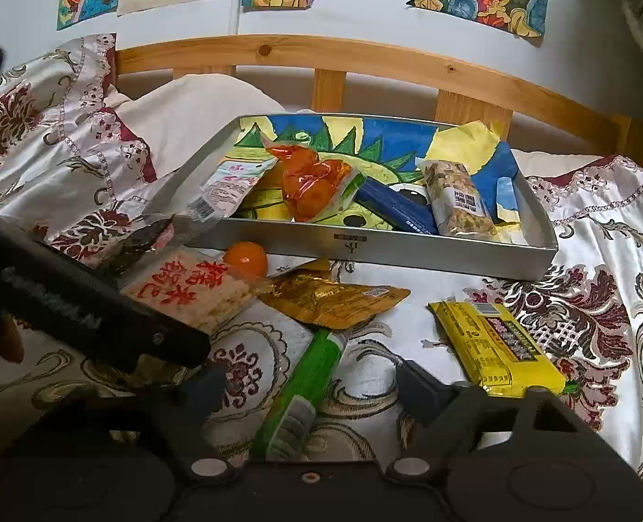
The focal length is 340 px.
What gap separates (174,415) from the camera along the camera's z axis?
71mm

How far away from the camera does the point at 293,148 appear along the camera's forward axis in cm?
30.8

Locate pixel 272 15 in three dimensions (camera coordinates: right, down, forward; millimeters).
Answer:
(-81, -432, 488)

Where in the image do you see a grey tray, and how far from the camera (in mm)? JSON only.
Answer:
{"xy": [381, 249], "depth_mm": 253}

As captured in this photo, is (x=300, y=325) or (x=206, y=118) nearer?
(x=300, y=325)

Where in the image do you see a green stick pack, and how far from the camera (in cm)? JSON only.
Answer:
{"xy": [303, 382], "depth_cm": 14.0}

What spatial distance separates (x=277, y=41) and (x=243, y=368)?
488 millimetres

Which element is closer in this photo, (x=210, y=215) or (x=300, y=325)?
(x=300, y=325)

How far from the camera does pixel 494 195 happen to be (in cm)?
32.8

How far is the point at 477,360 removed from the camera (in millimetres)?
151

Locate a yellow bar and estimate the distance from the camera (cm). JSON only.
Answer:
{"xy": [497, 345], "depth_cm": 16.1}

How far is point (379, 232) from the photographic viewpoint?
0.242m

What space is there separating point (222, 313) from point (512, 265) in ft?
0.700

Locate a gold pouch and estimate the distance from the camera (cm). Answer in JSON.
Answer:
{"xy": [335, 302], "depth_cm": 19.8}

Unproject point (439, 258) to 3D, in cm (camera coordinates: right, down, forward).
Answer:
(8.9, -0.3, 24.9)

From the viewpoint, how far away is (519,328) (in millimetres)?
180

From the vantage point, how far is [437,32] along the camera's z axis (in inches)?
17.70

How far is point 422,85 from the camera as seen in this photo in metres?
0.446

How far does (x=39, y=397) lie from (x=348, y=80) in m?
0.531

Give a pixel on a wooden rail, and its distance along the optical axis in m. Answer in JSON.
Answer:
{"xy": [354, 60], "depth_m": 0.448}

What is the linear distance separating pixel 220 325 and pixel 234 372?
0.037m

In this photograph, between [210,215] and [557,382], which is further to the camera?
[210,215]
